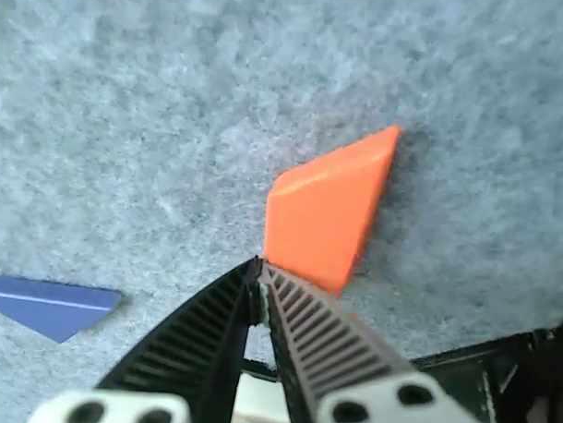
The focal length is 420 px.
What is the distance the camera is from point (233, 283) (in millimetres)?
115

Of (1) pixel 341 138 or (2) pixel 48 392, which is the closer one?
(1) pixel 341 138

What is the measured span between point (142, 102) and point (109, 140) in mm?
17

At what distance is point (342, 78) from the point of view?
8.4 cm

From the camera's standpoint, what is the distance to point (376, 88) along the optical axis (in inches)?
3.30

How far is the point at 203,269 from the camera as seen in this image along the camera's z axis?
137 millimetres

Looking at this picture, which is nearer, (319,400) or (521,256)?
(319,400)

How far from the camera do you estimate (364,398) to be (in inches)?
2.86

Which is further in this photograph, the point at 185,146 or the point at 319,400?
the point at 185,146

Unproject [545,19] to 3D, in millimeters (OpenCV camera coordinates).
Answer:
(45, -32, 70)

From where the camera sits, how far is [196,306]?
0.341 feet

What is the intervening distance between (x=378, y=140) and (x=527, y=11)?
1.29 inches

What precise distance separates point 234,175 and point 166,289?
0.06 meters

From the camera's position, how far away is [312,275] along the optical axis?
11.5 cm

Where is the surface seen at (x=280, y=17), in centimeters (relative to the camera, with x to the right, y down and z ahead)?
(0.0, -3.6, 7.8)

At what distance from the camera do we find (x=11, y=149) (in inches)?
4.50

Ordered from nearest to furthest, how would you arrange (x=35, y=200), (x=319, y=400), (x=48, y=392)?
(x=319, y=400)
(x=35, y=200)
(x=48, y=392)

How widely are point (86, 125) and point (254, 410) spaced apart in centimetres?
13.5

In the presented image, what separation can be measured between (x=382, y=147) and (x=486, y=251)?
0.05 m

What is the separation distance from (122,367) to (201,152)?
51 mm

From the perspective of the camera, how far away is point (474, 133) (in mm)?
87

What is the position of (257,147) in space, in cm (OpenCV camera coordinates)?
(-0.6, -1.5, 9.9)

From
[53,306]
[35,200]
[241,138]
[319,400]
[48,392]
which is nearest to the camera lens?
[319,400]
